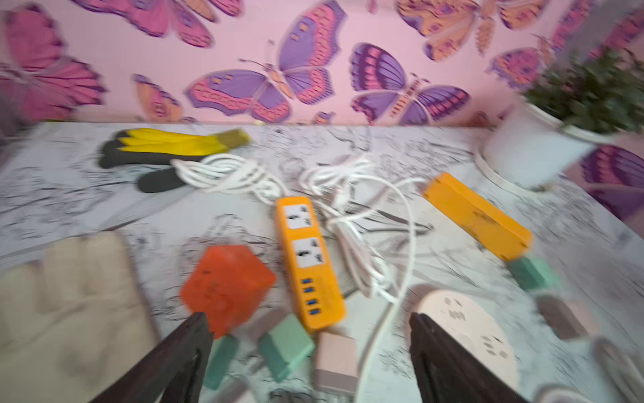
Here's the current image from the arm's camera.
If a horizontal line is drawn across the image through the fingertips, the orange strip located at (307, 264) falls above it.
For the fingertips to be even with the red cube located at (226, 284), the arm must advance 9 cm.
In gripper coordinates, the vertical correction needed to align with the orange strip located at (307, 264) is 10 cm down.
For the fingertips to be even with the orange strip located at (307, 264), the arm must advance 14 cm.
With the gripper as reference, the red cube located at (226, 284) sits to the left.
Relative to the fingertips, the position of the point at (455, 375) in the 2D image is lower.
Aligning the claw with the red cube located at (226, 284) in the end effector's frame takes 8 cm left and 8 cm down.
